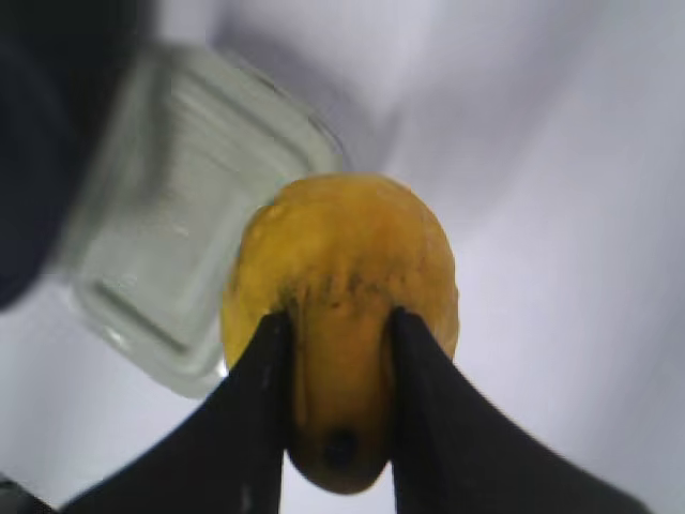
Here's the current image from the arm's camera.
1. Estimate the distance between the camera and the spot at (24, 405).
36.7 cm
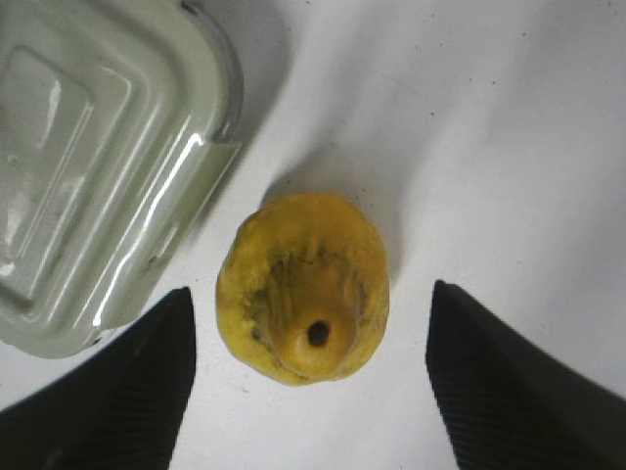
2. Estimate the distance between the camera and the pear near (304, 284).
13.7 cm
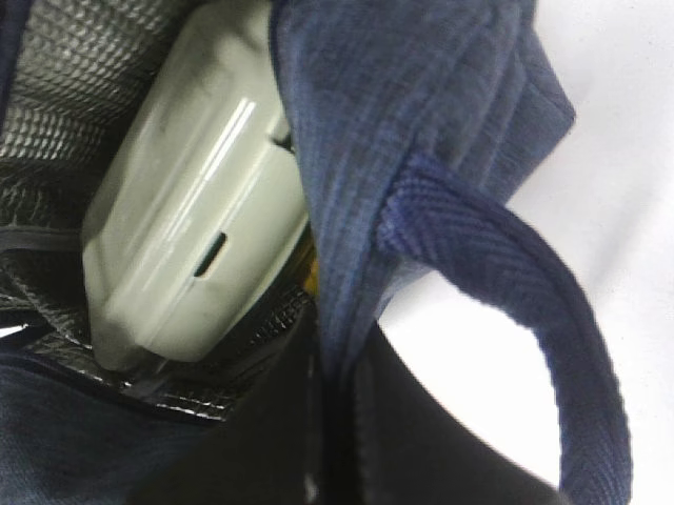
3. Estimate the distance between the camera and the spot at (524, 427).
25.5 cm
